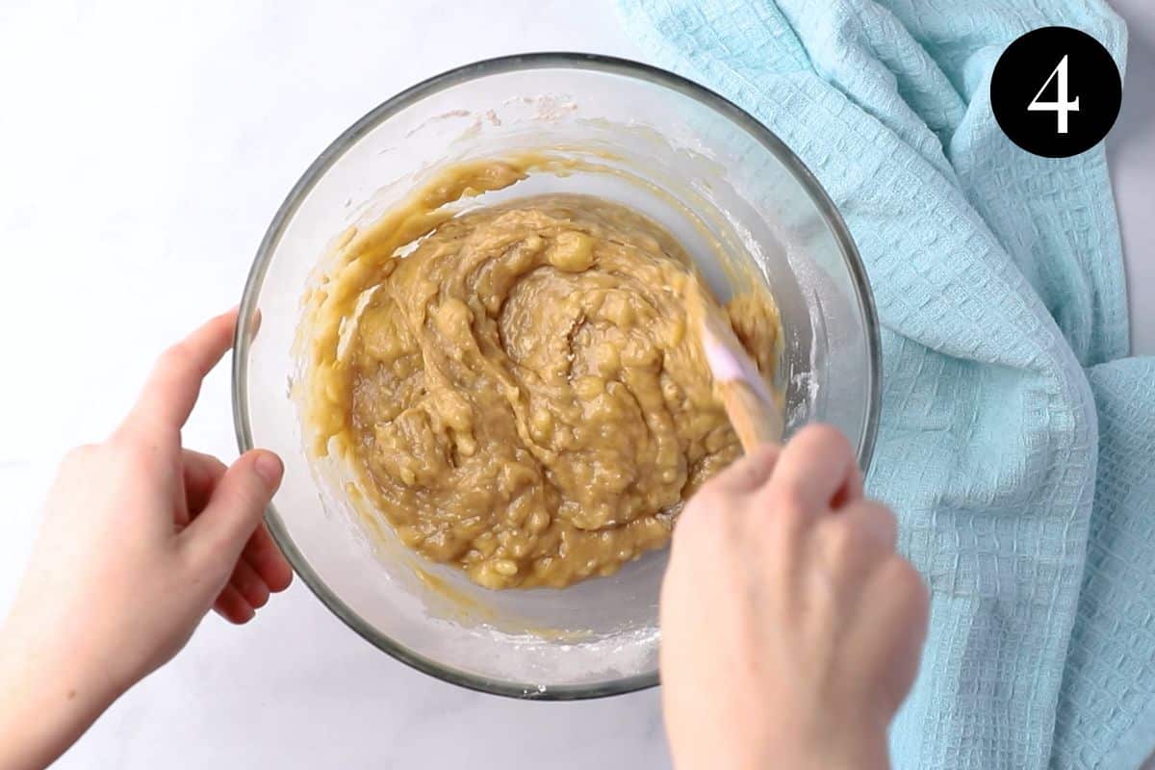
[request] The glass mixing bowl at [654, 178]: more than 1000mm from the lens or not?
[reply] no
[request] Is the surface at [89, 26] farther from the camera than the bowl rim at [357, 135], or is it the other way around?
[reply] It's the surface at [89, 26].
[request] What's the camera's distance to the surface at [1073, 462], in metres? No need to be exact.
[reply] Maybe 0.69m.
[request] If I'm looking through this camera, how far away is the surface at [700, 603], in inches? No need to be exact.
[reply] 20in or so.
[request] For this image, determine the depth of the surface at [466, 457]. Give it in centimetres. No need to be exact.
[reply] Somewhere near 68cm.
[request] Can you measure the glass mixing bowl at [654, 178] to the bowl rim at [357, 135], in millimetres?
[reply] That's roughly 143mm.
